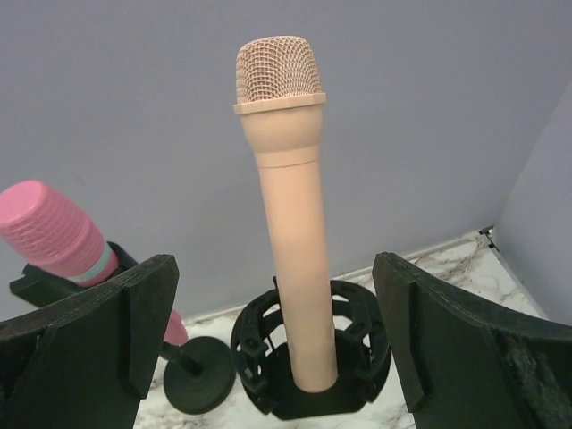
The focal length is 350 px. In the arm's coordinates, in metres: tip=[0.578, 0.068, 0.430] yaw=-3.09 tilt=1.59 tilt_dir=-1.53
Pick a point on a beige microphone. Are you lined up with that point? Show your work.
Beige microphone: pixel (281, 98)
Spot straight below the gripper: (303, 345)
Gap right in the image ≈ 0.009 m, ignoring height (the point only appears left of the landing spot because of the viewpoint)
Gap up in the image ≈ 0.070 m
Image right, in the arm's axes = (cos(yaw), sin(yaw)) = (cos(-3.09), sin(-3.09)) = (-0.999, -0.052)
Image up, in the arm's axes = (-sin(yaw), cos(yaw)) = (0.052, -0.999)
Move = gap right × image right + gap up × image up = 0.009 × (-0.999, -0.052) + 0.070 × (0.052, -0.999) = (-0.005, -0.070) m
New position = tip + move = (0.578, 0.068) + (-0.005, -0.070) = (0.573, -0.002) m
Distance to move = √((-0.005)² + (-0.070)²) = 0.070 m
Lined up (within 0.02 m)? 0.070 ≥ 0.02, so no
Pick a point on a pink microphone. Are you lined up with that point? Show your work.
Pink microphone: pixel (46, 228)
Spot straight below the gripper: (303, 345)
Gap right in the image ≈ -0.141 m
Gap up in the image ≈ 0.048 m
Image right, in the arm's axes = (cos(yaw), sin(yaw)) = (cos(-3.09), sin(-3.09)) = (-0.999, -0.052)
Image up, in the arm's axes = (-sin(yaw), cos(yaw)) = (0.052, -0.999)
Move = gap right × image right + gap up × image up = -0.141 × (-0.999, -0.052) + 0.048 × (0.052, -0.999) = (0.143, -0.041) m
New position = tip + move = (0.578, 0.068) + (0.143, -0.041) = (0.721, 0.027) m
Distance to move = √(0.143² + (-0.041)²) = 0.149 m
Lined up (within 0.02 m)? 0.149 ≥ 0.02, so no
